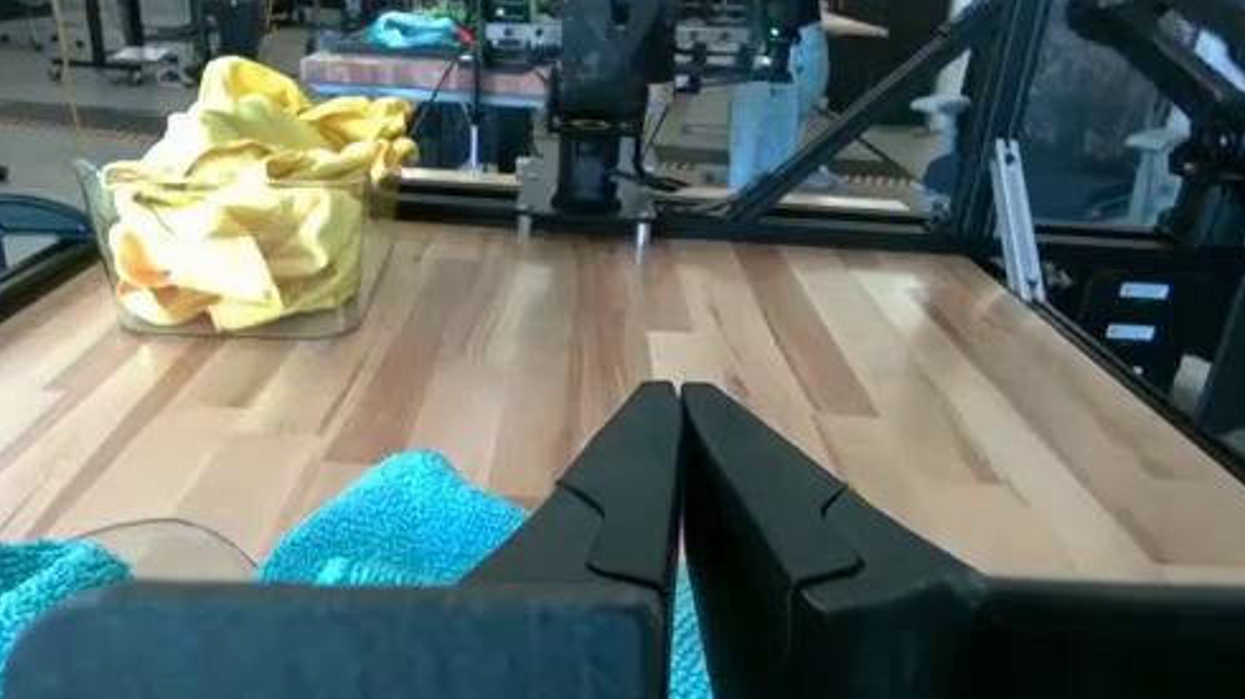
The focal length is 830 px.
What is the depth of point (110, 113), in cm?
413.0
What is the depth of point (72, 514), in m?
0.35
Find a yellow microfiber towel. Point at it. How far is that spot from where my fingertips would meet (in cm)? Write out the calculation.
Where the fingertips would meet: at (686, 426), depth ≈ 11.0 cm
Yellow microfiber towel: at (235, 235), depth ≈ 48.8 cm
Forward = object depth - fingertip depth = 48.8 - 11.0 = 37.8 cm
Right of the fingertips ≈ -23.4 cm
Down from the fingertips ≈ -4.7 cm
Straight-line distance = sqrt(forward^2 + right^2 + down^2) = sqrt(37.8^2 + (-23.4)^2 + (-4.7)^2) = 44.7 cm
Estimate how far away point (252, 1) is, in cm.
428.1
